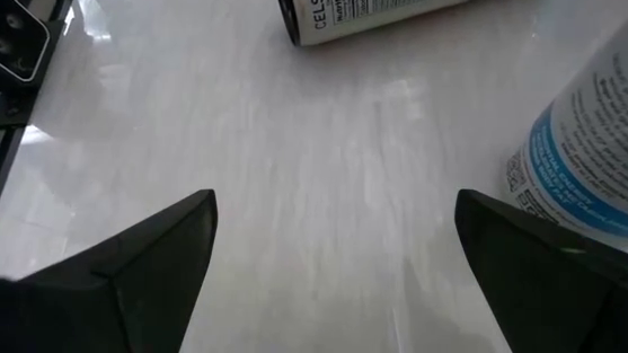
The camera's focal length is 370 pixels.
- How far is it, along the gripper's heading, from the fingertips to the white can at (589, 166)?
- 6 mm.
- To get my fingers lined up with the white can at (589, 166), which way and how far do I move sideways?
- 76 mm right.
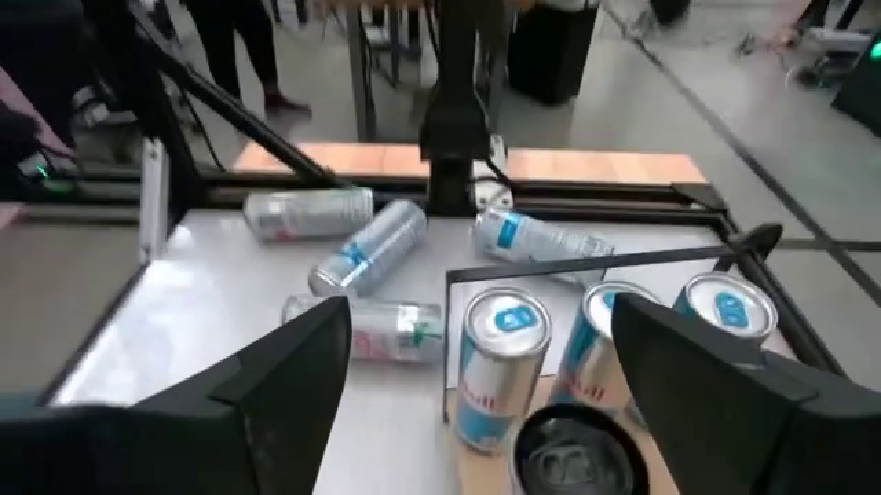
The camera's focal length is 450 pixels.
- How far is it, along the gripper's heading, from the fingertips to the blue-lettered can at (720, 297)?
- 155 mm.
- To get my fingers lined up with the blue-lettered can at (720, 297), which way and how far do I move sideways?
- 167 mm right.
